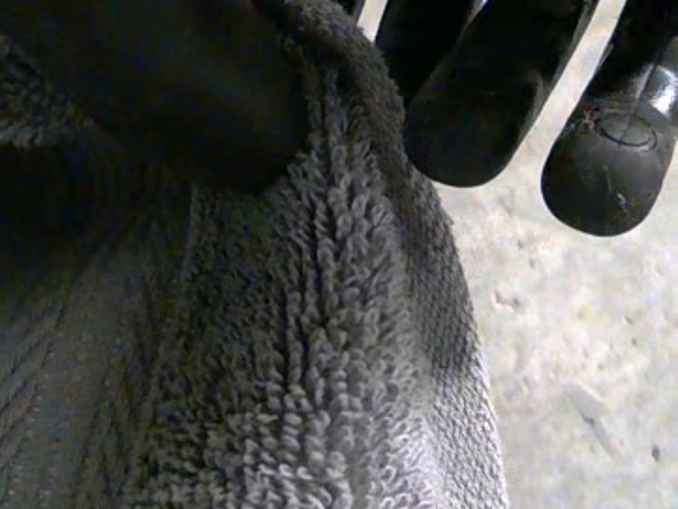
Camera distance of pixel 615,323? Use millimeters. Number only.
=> 705
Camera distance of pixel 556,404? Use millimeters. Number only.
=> 683
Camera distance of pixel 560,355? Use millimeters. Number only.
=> 692
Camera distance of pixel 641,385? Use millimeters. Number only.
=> 691
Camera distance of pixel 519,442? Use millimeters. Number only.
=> 679
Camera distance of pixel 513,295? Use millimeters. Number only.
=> 718
